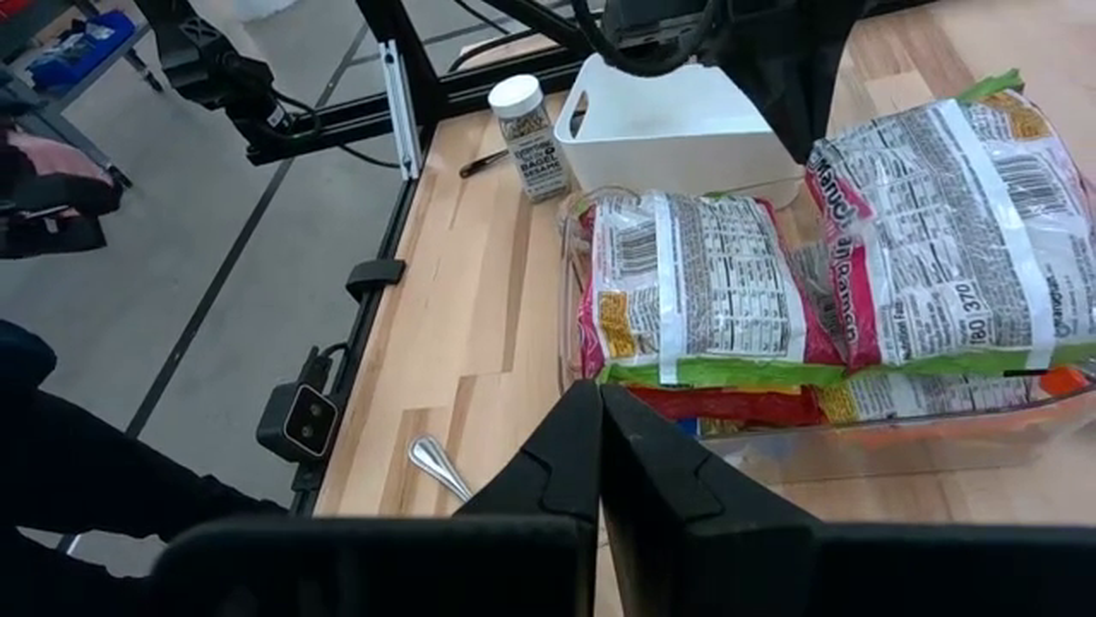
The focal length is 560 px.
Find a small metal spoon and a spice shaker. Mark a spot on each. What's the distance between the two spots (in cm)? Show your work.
Small metal spoon: at (428, 455), depth ≈ 39.7 cm
Spice shaker: at (516, 96), depth ≈ 43.8 cm
Gap in the image plane ≈ 27.8 cm
Depth gap = 43.8 - 39.7 = 4.1 cm
Total distance = √(gap in the image plane² + depth gap²) = √(27.8² + 4.1²) = 28.1 cm
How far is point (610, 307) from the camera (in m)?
0.272
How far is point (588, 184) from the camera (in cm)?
47.3
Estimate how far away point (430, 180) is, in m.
0.619
